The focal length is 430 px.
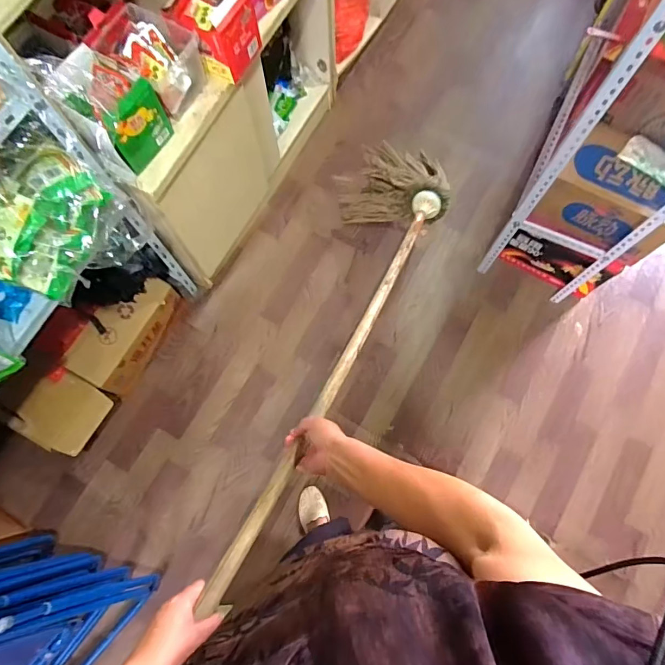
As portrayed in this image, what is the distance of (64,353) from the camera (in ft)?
4.524

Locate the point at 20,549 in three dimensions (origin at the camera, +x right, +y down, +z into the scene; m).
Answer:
(-0.843, 0.593, 1.144)

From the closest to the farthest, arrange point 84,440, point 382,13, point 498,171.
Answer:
point 84,440, point 498,171, point 382,13

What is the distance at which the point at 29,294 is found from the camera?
104.9 centimetres

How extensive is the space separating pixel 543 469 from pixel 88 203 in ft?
4.976

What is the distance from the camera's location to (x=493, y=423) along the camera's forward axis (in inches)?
56.86

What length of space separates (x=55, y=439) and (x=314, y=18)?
5.332 feet

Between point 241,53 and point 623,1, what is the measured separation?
120.3 cm

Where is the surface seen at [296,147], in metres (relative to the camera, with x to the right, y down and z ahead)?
(-0.137, -0.712, 1.743)

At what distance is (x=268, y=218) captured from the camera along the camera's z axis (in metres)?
1.711

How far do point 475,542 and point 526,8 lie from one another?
7.827 ft

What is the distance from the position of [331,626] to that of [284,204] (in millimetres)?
1632

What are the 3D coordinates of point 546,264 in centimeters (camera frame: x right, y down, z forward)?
(76.8, -23.5, 153.2)

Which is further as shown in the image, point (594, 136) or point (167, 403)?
point (167, 403)

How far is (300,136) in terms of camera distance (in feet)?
5.733

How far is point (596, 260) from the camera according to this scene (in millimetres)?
1278

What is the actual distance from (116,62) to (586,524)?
72.70 inches

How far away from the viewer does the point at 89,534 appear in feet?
4.519

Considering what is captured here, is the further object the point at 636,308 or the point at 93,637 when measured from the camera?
the point at 636,308

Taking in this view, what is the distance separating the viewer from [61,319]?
1.365m

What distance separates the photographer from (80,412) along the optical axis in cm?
136.8

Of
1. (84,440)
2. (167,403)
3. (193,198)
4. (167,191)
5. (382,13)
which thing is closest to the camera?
(167,191)

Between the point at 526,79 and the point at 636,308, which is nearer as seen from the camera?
the point at 636,308
